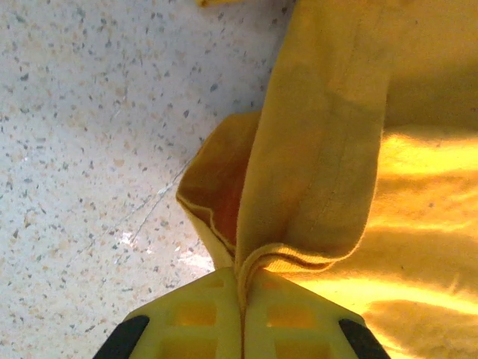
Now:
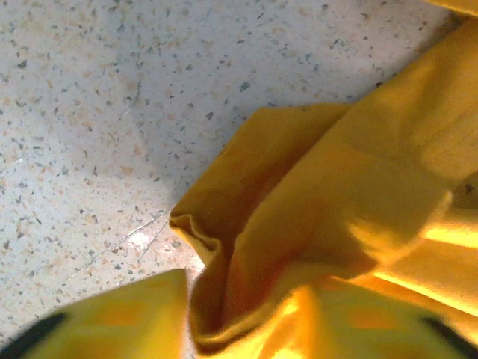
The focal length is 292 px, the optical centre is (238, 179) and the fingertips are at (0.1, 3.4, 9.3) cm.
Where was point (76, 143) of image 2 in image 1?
[74, 141]
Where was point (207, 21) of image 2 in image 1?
[179, 36]
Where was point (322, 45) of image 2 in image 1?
[274, 52]
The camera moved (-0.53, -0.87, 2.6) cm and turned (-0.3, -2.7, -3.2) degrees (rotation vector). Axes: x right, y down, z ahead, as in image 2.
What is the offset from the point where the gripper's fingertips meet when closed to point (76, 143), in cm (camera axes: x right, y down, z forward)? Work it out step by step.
Same point in image 1: (74, 141)
Lens distortion: small
Without the rotation = (74, 141) rotated by (0.3, 2.7, 3.2) degrees = (94, 132)
Parallax in x = 94 − 76 = 18 px
Pixels from centre = 94 − 238 = -144 px
Depth = (focal length × move right − pixels from centre × move ahead) / parallax = (292 × (-0.53) − (-144) × 2.6) / 18 = (-154.76 − (-374.4)) / 18 = 219.64 / 18 = 12.2 cm
Right of the camera = (x − centre x) × depth / focal length = (76 − 238) × 12.2 / 292 = -6.8 cm
Down from the camera = (y − centre y) × depth / focal length = (143 − 179) × 12.2 / 292 = -1.5 cm
Offset = (right, down, depth) − fingertips = (-6.8, -1.5, 12.2) − (0.1, 3.4, 9.3) = (-6.9, -4.9, 2.9) cm
Between the fingers? no
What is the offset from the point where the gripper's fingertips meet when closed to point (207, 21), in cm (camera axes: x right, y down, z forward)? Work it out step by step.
Same point in image 1: (179, 36)
Lens distortion: small
Without the rotation = (179, 36) rotated by (0.3, 2.7, 3.2) degrees = (201, 33)
Parallax in y = 33 − 21 = 12 px
Pixels from centre = 33 − 179 = -146 px
Depth = (focal length × move down − pixels from centre × move ahead) / parallax = (292 × (-0.87) − (-146) × 2.6) / 12 = (-254.04 − (-379.6)) / 12 = 125.56 / 12 = 10.5 cm
Right of the camera = (x − centre x) × depth / focal length = (207 − 238) × 10.5 / 292 = -1.1 cm
Down from the camera = (y − centre y) × depth / focal length = (21 − 179) × 10.5 / 292 = -5.7 cm
Offset = (right, down, depth) − fingertips = (-1.1, -5.7, 10.5) − (0.1, 3.4, 9.3) = (-1.2, -9.1, 1.2) cm
Between the fingers? no
